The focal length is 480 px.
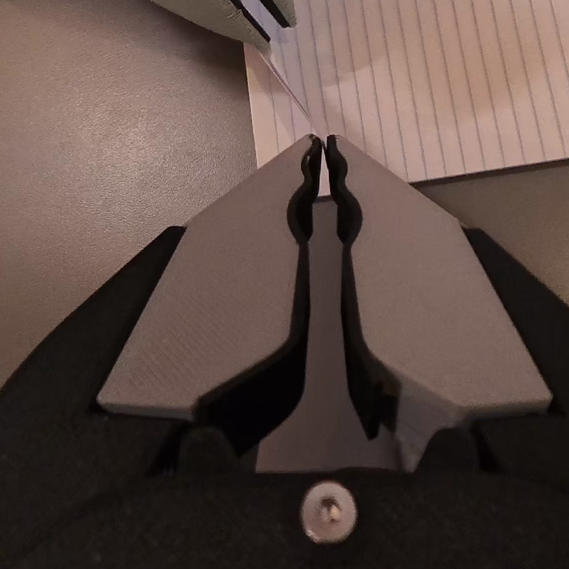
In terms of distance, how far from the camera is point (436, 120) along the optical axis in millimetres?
155

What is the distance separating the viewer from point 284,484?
5.8 cm

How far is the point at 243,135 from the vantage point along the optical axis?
6.83 inches

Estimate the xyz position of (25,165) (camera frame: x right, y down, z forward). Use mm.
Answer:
(-105, -52, 198)

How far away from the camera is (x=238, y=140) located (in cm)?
17.4

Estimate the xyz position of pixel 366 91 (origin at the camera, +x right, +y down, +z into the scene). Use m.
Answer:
(0.030, -0.072, 0.160)

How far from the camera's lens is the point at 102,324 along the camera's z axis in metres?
0.081

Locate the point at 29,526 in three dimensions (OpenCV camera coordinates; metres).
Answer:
(-0.027, 0.024, 0.061)

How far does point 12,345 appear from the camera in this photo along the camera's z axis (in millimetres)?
200

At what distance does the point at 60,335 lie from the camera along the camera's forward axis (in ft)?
0.262

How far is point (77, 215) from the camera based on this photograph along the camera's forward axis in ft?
0.630

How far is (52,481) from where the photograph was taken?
0.212 ft
